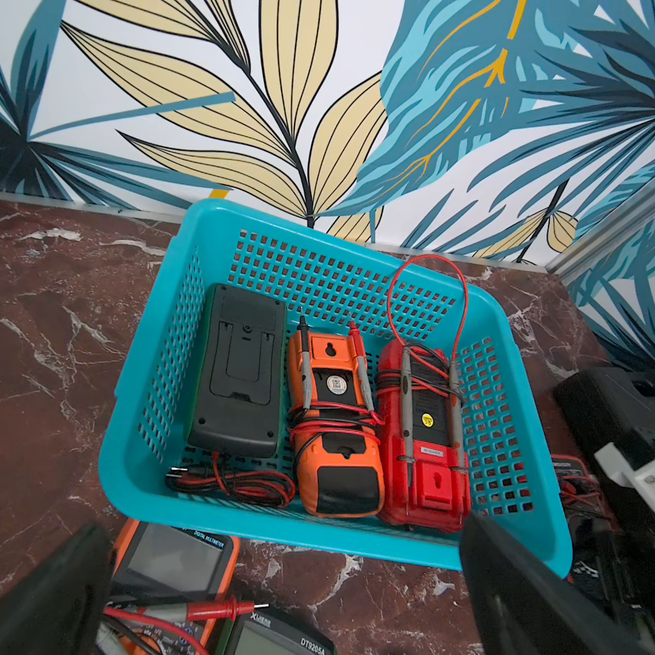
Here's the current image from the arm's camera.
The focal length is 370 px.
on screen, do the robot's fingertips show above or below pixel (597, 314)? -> below
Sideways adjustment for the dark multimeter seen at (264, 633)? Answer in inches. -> left 0.6 in
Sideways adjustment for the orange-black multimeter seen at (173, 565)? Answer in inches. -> left 3.1 in
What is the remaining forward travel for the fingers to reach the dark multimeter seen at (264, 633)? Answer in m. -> approx. 0.079 m
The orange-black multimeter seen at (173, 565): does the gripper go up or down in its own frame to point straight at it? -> down
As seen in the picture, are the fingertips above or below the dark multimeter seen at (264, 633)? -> above
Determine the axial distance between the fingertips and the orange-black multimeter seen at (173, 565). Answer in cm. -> approx. 9.3 cm
